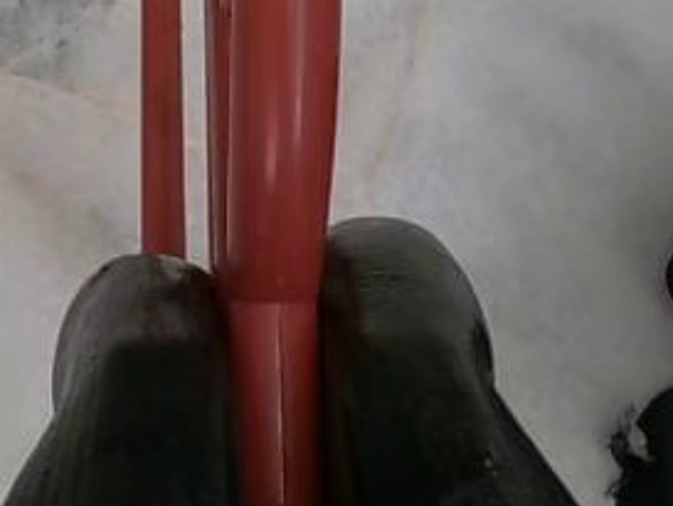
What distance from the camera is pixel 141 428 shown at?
6.6 centimetres

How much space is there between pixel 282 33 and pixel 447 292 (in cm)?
2.4

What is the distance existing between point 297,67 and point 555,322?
0.620 metres

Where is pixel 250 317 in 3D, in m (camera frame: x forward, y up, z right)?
(0.078, -0.005, -0.007)

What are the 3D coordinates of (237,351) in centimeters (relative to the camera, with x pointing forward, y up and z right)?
(7.7, -0.8, -0.8)

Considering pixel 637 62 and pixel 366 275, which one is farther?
pixel 637 62

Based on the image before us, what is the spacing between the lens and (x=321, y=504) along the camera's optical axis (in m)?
0.073

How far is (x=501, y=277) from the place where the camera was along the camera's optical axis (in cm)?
67.3

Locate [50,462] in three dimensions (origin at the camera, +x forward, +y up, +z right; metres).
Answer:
(0.066, -0.014, -0.020)

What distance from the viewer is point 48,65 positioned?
2.086ft

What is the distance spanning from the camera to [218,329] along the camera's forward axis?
0.258 feet

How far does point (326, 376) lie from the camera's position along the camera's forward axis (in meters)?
0.076

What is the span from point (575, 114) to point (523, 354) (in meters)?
0.161

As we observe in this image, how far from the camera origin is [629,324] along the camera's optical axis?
683 mm

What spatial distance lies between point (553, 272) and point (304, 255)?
0.615 metres

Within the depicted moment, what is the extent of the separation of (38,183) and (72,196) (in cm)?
2.5

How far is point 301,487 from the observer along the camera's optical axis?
0.073 meters

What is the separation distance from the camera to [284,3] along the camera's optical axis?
0.256 feet

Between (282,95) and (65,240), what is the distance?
584mm

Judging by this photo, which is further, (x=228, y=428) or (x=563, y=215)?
(x=563, y=215)

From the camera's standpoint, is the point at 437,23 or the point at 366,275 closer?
the point at 366,275
